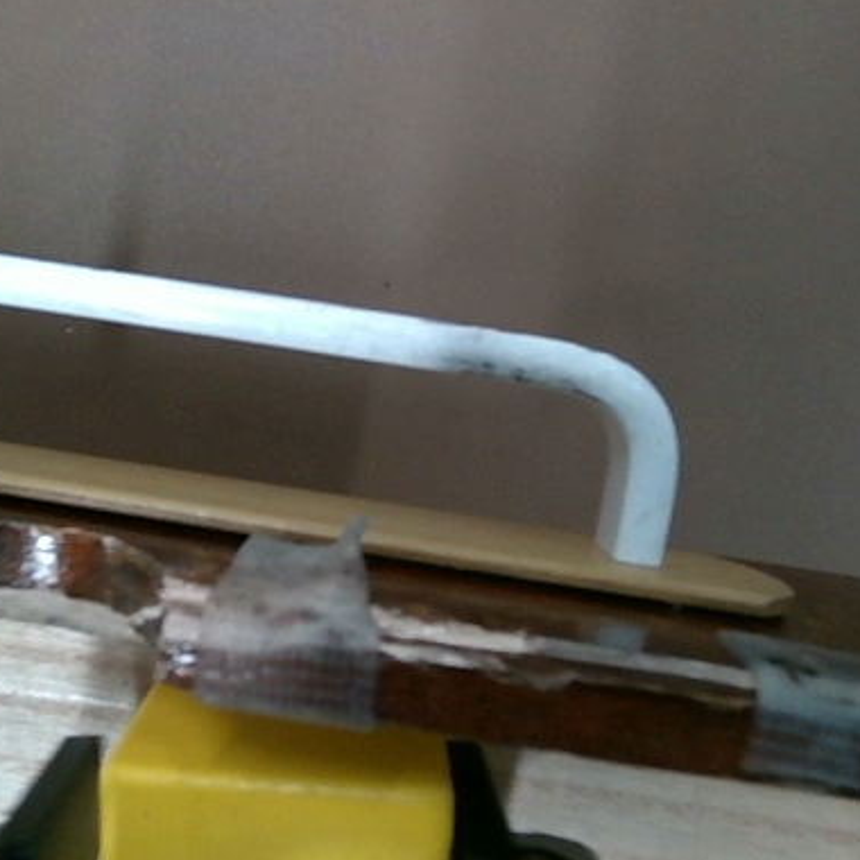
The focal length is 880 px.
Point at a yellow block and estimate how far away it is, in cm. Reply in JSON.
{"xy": [274, 852], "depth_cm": 12.1}
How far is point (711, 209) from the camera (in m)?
0.254
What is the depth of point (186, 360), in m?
0.275
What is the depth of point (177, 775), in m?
0.120
